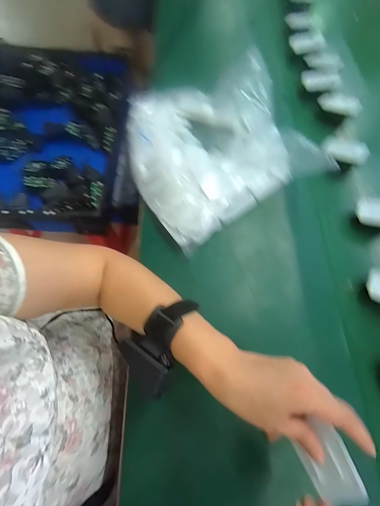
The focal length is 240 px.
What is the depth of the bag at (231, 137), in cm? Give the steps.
Edge pixels: (162, 226), (311, 141)
Physical size ≈ 29.8 cm
Size in the image = √((311 − 162)² + (226 − 141)²) = 172 px
Depth = focal length × physical size ÷ size in the image = 240 × 29.8 ÷ 172 = 41.6 cm
